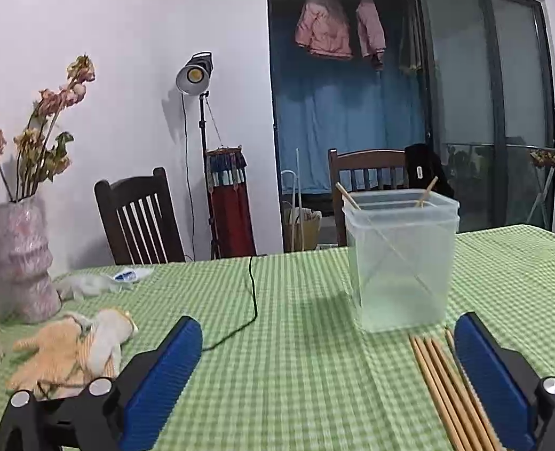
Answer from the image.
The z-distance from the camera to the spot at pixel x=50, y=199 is 74.2 cm.
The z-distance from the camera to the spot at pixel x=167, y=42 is 167.8 cm.
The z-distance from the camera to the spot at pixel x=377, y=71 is 296.8 cm.
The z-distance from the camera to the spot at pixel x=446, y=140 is 213.7 cm.
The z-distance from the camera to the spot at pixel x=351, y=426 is 27.2 cm.
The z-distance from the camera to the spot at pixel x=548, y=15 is 165.5 cm.
